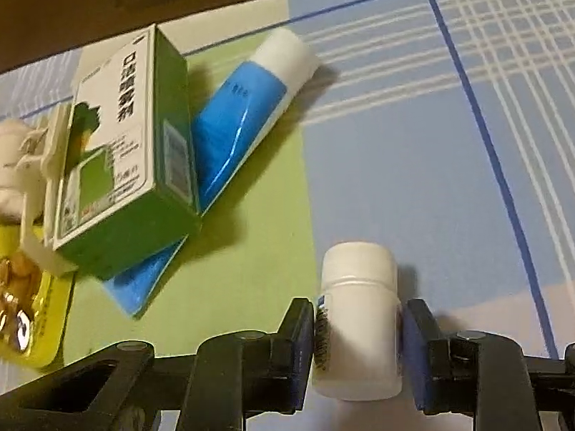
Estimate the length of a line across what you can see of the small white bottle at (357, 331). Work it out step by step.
True size ≈ 4.5 cm
Edge pixels: (357, 241), (357, 402)
Size in the image = 402 − 241 = 161 px
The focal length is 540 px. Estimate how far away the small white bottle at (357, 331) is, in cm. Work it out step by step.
Distance from the camera = focal length × true size ÷ size in the image = 540 × 4.5 ÷ 161 = 15.1 cm
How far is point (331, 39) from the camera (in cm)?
26.5
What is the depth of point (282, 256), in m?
0.20
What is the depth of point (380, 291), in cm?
14.5
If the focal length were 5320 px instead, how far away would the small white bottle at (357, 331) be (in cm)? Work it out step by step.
Distance from the camera = focal length × true size ÷ size in the image = 5320 × 4.5 ÷ 161 = 148.7 cm
